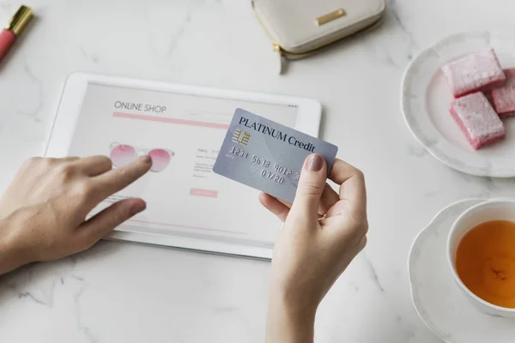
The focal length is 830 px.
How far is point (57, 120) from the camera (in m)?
0.782
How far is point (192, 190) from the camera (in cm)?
74.4
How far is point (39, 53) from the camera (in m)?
0.822
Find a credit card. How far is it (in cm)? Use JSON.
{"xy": [268, 154], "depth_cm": 65.8}
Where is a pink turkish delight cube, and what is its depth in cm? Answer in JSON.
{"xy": [474, 73], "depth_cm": 74.1}
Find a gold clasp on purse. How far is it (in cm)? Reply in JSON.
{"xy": [330, 16], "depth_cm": 78.4}
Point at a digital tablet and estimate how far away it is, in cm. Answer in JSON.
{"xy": [174, 158], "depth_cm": 75.5}
